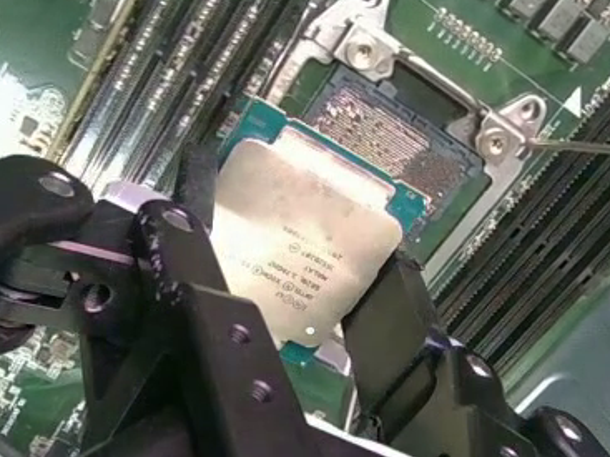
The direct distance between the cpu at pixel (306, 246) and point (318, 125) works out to 52 millimeters.
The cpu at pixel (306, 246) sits 144 millimeters from the camera.
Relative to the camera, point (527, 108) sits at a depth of 194 millimeters.
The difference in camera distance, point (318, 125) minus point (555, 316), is -37 millimeters.
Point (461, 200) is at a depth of 202 millimeters.
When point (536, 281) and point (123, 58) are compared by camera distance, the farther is point (536, 281).
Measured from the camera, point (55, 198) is 97 millimeters away.
